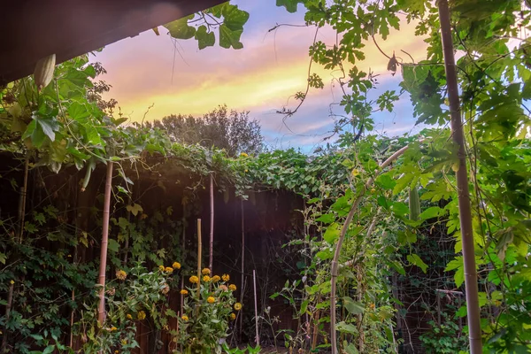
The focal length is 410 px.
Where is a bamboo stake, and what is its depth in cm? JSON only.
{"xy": [104, 246], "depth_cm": 341.6}
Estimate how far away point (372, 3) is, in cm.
190.4
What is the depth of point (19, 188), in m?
3.45
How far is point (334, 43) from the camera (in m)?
2.05
